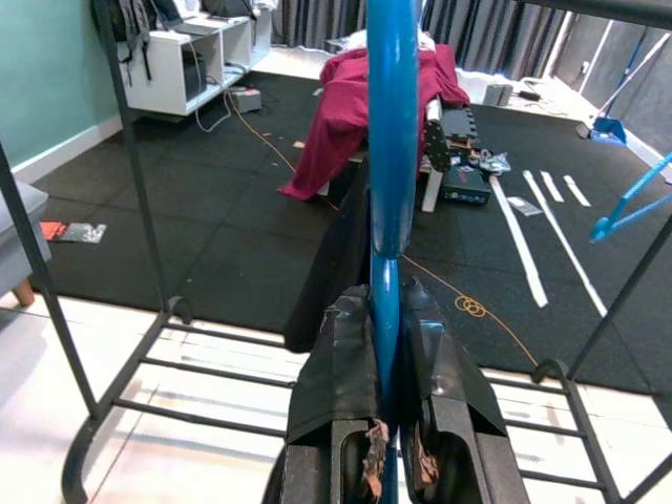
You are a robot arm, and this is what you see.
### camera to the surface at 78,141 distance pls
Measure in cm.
172.9 cm

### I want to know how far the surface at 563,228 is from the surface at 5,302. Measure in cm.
188.7 cm

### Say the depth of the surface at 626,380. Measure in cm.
111.8 cm

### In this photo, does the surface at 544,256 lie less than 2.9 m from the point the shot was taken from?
yes

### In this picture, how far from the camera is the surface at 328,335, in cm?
7.9 cm

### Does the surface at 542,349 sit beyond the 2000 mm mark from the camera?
no

